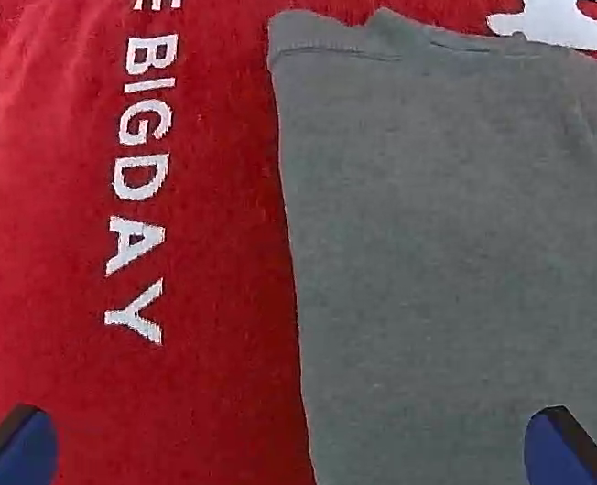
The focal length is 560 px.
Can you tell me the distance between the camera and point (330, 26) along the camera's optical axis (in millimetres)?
303

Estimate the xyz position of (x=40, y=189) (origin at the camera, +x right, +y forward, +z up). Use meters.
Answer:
(-0.162, 0.329, 0.033)

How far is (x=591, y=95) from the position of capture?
0.259 m

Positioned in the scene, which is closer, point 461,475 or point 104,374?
point 461,475

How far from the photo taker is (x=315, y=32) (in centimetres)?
30.2

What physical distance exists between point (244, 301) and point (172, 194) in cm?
7.4

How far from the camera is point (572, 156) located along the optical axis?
251 mm

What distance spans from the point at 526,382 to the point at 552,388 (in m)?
0.014

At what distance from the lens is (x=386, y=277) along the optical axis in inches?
9.86

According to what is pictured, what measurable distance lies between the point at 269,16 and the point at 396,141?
13.6 centimetres

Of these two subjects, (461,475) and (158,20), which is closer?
(461,475)

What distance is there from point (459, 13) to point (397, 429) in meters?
0.251

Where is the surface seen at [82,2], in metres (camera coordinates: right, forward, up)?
(-0.157, 0.365, 0.176)

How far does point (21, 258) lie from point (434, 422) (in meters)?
0.256

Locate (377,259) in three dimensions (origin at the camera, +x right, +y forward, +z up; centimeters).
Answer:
(3.6, 25.3, -0.8)

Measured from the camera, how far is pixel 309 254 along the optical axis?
26.0cm

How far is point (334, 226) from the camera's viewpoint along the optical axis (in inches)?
10.24

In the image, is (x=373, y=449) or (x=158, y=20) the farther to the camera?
(x=158, y=20)

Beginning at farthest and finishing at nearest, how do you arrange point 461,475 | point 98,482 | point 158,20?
point 158,20
point 98,482
point 461,475

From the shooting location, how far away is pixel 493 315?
0.789 feet

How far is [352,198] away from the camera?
26.2 cm

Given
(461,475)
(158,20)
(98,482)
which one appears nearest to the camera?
(461,475)

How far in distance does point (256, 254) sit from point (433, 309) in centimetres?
10.0
